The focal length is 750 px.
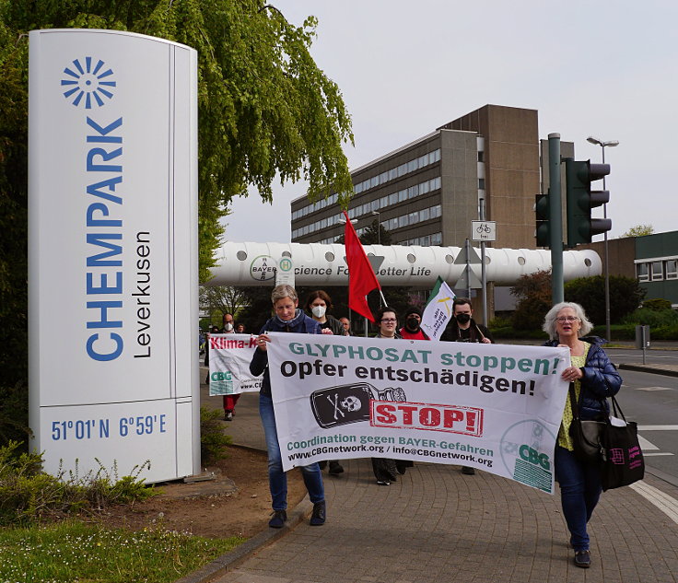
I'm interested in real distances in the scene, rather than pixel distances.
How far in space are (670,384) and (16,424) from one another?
1626cm

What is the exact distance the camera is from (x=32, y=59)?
6.69 metres

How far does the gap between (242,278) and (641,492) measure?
1320 inches

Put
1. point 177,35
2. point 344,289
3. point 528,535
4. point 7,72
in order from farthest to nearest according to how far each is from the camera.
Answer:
1. point 344,289
2. point 177,35
3. point 7,72
4. point 528,535

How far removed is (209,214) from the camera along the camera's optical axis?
45.5 ft

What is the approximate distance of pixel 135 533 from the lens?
5.30 meters

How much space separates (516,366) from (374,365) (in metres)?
1.13

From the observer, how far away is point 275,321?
20.1 feet

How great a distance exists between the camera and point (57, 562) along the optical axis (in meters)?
4.63

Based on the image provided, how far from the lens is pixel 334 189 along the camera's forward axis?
13195 millimetres

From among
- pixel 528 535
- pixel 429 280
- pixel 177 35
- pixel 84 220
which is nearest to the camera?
pixel 528 535

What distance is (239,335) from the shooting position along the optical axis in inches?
453

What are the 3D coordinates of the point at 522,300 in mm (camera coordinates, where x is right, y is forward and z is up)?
(12518, 51281, -627)

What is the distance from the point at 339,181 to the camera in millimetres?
13008

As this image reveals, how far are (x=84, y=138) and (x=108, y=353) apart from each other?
1.90 meters

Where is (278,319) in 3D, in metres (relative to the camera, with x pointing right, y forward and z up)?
(-0.49, 6.11, -0.22)

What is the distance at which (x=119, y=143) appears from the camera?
22.1 ft

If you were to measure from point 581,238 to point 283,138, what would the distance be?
4941 mm

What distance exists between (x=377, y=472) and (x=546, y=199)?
3.81 metres

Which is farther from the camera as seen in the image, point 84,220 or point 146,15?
point 146,15

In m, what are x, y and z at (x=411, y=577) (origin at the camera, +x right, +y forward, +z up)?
(0.45, 4.65, -1.77)

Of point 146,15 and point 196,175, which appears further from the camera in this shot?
point 146,15

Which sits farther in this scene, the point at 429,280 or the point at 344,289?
the point at 344,289
